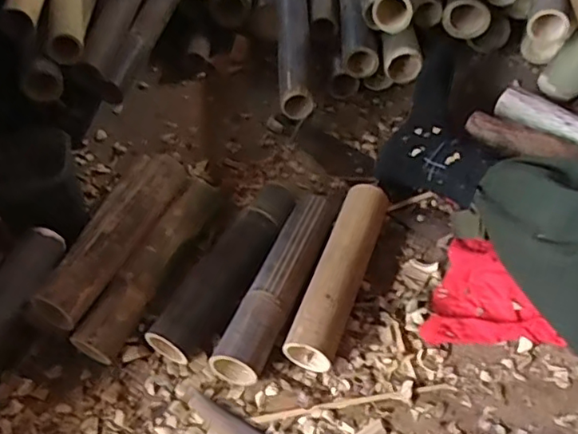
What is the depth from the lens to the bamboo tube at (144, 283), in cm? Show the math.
Edge pixels: (207, 182), (87, 355)
True size parallel to the image plane ≈ 26.8 cm
Size in the image = sqrt((207 - 87)^2 + (355 - 182)^2) = 211 px
Focal length ≈ 570 px
Distance from the camera = focal length * true size / size in the image = 570 * 26.8 / 211 = 72.4 cm
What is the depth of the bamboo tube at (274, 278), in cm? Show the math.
Edge pixels: (321, 196), (226, 382)
True size parallel to the image plane ≈ 26.3 cm
Size in the image = sqrt((321 - 226)^2 + (382 - 196)^2) = 209 px
Distance from the camera = focal length * true size / size in the image = 570 * 26.3 / 209 = 71.7 cm
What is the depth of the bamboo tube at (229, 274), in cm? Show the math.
Edge pixels: (286, 188), (164, 356)
True size parallel to the image plane ≈ 26.3 cm
Size in the image = sqrt((286 - 164)^2 + (356 - 188)^2) = 208 px
Distance from the camera = focal length * true size / size in the image = 570 * 26.3 / 208 = 72.1 cm
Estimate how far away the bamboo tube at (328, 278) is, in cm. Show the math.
Edge pixels: (378, 187), (301, 367)
True size parallel to the image plane ≈ 24.4 cm
Size in the image = sqrt((378 - 301)^2 + (367 - 187)^2) = 196 px
Distance from the camera = focal length * true size / size in the image = 570 * 24.4 / 196 = 71.0 cm
